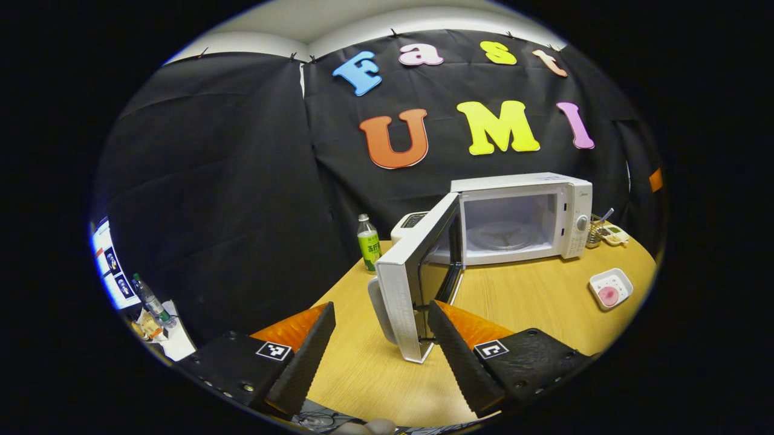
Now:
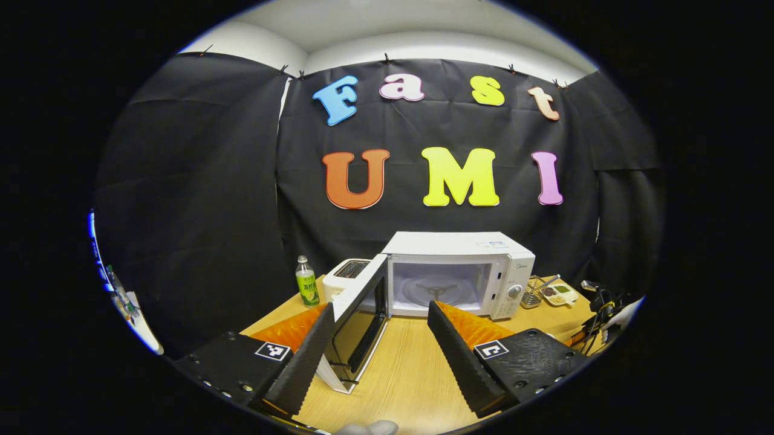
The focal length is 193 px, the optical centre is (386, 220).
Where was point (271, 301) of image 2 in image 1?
[325, 279]
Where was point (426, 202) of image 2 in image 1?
[472, 151]
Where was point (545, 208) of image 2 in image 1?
[581, 152]
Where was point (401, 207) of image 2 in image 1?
[448, 160]
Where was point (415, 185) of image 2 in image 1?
[457, 137]
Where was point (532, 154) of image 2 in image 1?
[557, 104]
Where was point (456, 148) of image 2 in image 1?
[488, 101]
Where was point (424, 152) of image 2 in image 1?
[459, 107]
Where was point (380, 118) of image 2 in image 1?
[407, 82]
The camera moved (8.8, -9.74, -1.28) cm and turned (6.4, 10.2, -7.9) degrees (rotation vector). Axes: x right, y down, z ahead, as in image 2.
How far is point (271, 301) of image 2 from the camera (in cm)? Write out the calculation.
In image 1: (325, 279)
Lens distortion: too large to triangulate
Depth ≈ 75.9 cm
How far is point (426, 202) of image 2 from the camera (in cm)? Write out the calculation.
In image 1: (472, 151)
Lens distortion: too large to triangulate
Depth ≈ 78.1 cm
